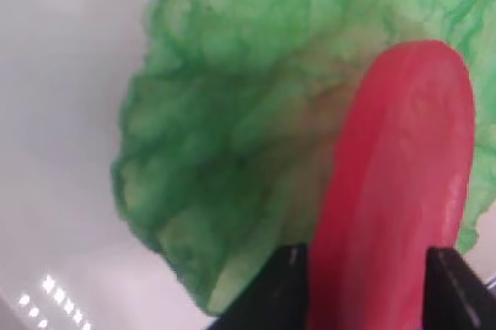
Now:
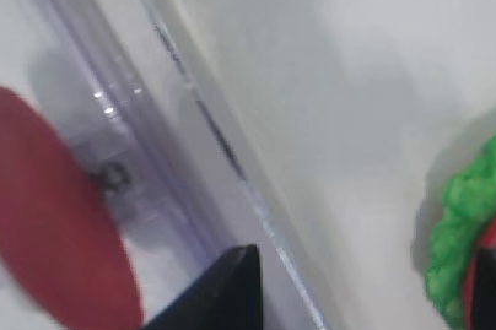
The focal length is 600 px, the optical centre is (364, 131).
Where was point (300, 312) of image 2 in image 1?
out of view
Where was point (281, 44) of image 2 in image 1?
out of view
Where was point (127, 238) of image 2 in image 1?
out of view
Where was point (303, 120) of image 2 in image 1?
out of view
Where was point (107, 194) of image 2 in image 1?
out of view
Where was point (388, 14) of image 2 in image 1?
out of view
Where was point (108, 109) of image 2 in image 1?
out of view
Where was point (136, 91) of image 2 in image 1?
out of view
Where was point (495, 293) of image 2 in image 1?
on the gripper
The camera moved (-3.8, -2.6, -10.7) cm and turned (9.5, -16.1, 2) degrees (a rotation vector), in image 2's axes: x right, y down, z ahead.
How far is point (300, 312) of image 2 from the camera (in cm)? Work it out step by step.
Match in image 1: out of view, so can't triangulate
Estimated depth ≈ 24.5 cm
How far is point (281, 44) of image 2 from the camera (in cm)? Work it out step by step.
Match in image 1: out of view, so can't triangulate
Estimated depth ≈ 22.6 cm
